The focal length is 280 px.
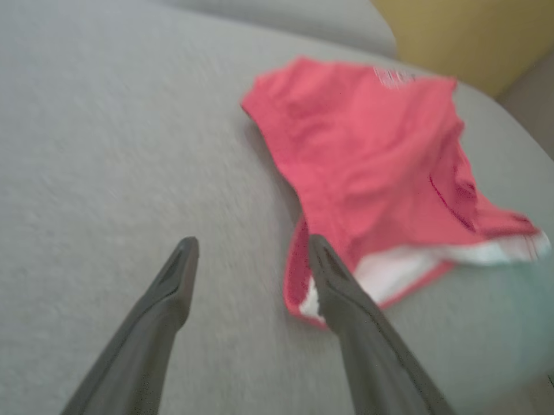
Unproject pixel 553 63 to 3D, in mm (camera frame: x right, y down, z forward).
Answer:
(700, -366, 744)

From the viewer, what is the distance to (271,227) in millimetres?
204

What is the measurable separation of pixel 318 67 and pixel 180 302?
0.917 feet

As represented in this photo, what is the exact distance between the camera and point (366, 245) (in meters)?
0.199

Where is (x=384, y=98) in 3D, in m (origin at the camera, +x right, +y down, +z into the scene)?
(0.109, -0.112, 0.302)

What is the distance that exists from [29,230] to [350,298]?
0.553 feet

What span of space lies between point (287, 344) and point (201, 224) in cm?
9.4

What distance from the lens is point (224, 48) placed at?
31.8 centimetres

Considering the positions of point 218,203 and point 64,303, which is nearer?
point 64,303

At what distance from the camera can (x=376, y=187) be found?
0.640 feet

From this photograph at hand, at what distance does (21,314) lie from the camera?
12.2 centimetres

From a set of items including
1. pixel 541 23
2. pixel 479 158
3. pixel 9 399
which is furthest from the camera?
pixel 541 23

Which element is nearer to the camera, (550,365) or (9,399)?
(9,399)

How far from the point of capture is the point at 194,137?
0.219 meters

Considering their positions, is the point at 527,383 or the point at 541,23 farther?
the point at 541,23

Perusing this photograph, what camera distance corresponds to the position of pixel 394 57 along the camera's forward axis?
2.554 feet

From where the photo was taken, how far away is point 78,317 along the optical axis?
132 millimetres

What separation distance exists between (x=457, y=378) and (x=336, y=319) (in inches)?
8.41

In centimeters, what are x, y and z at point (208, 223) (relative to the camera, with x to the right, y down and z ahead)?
(-4.6, 1.1, 18.5)

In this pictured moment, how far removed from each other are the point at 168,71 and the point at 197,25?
0.398 ft

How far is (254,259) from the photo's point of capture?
18.7cm

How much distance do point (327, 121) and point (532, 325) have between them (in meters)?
0.288

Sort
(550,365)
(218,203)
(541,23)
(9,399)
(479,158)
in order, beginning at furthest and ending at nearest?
(541,23) > (479,158) > (550,365) > (218,203) > (9,399)
